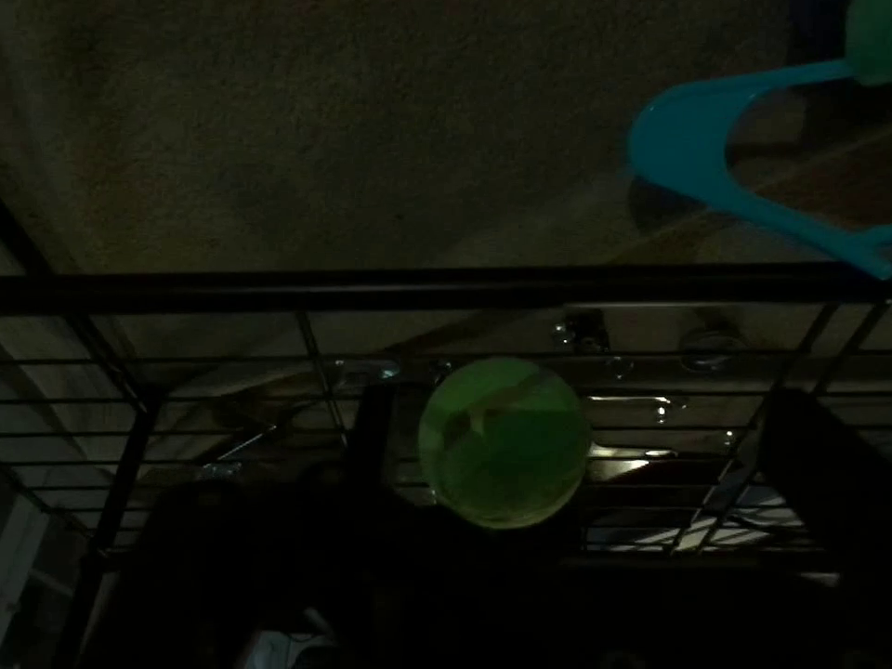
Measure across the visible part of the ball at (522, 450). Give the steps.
Physical size ≈ 6.0 cm
Endpoints: (421, 416), (585, 471)
Apparent size = √((585 - 421)² + (471 - 416)²) = 173 px
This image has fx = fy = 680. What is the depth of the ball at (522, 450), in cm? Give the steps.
Depth = focal length × physical size / apparent size = 680 × 6.0 / 173 = 23.6 cm
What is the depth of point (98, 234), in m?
0.40
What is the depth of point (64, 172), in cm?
35.9
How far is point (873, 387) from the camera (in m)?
0.50
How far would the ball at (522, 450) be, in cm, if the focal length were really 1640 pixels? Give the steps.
Depth = focal length × physical size / apparent size = 1640 × 6.0 / 173 = 56.9 cm
